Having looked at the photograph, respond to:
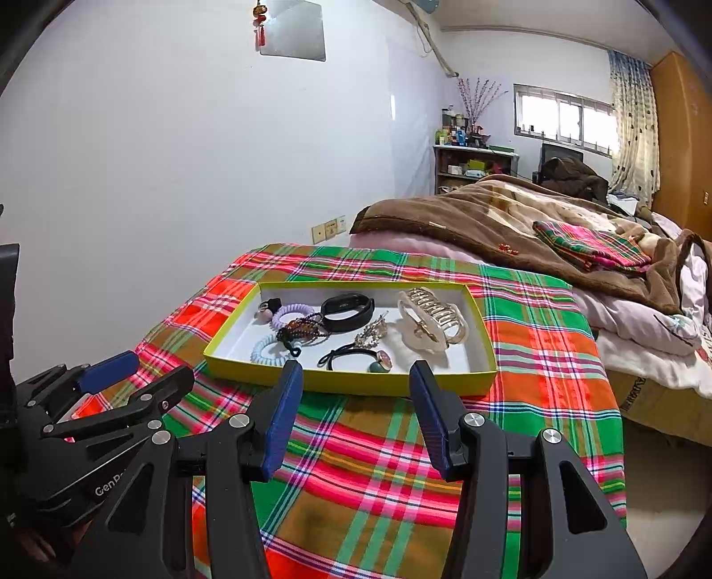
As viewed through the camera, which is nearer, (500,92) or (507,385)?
(507,385)

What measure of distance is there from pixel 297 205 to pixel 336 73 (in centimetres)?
76.4

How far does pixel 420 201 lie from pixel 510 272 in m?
0.357

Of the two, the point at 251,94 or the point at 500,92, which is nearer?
the point at 251,94

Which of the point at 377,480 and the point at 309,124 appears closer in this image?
the point at 377,480

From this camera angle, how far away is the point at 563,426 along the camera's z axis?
6.62 inches

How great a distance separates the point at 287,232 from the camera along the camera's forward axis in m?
1.196

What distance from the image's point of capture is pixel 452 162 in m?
2.149

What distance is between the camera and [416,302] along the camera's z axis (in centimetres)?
26.7

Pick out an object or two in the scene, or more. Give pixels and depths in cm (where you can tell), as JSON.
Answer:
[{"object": "purple coil tie", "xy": [288, 309]}, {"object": "black wristband", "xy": [347, 307], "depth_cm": 34.0}, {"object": "brown blanket", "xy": [512, 214], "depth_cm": 77.9}, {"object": "folded plaid cloth", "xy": [592, 245]}, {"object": "green bead", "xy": [378, 367]}, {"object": "crystal clip", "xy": [372, 333], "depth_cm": 29.8}]

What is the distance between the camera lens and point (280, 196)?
1103 millimetres

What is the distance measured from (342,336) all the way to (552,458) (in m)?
0.257

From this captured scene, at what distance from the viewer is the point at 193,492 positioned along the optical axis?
0.472 ft

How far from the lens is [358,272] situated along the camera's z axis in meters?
0.431

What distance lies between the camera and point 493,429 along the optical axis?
0.070 m

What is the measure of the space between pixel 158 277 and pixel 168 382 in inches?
34.64

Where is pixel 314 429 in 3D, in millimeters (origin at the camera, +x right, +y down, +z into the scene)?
(-32, 107, 206)

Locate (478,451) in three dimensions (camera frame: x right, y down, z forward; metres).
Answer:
(0.035, 0.043, 0.062)
